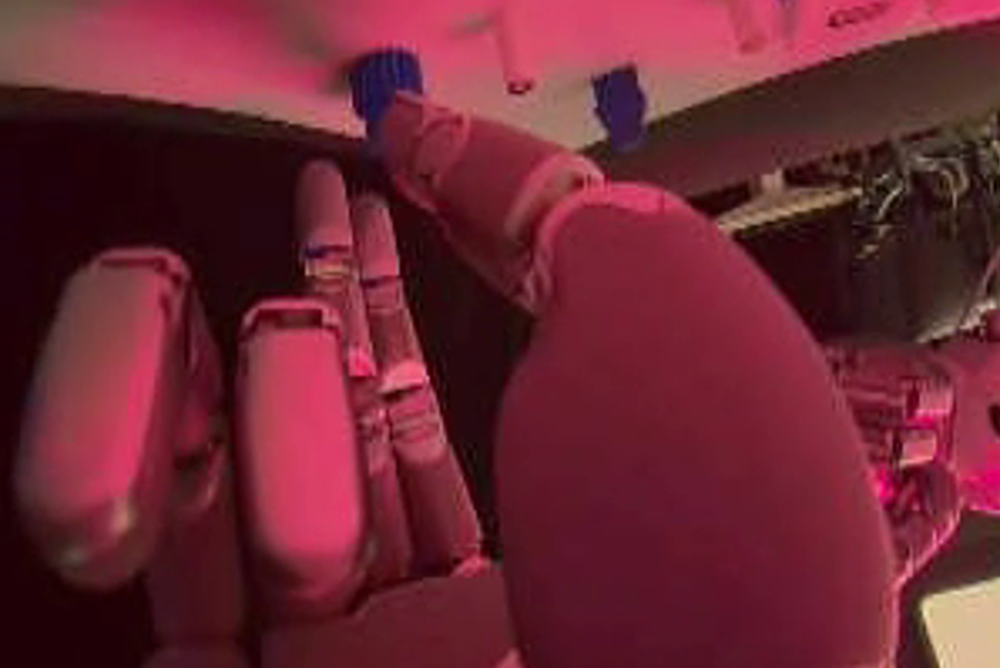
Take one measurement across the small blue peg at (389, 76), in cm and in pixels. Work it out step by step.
Actual size ≈ 2.0 cm
Edge pixels: (357, 108), (412, 54)
Size in the image = √((412 − 357)² + (108 − 54)²) = 77 px
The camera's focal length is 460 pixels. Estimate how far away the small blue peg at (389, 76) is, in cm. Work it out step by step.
Distance = focal length × actual size ÷ size in the image = 460 × 2.0 ÷ 77 = 11.9 cm
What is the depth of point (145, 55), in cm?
8.7
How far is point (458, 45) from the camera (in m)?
0.13
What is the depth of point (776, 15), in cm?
13.2
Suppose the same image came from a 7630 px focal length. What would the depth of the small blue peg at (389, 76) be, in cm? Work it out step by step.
Distance = focal length × actual size ÷ size in the image = 7630 × 2.0 ÷ 77 = 198.2 cm
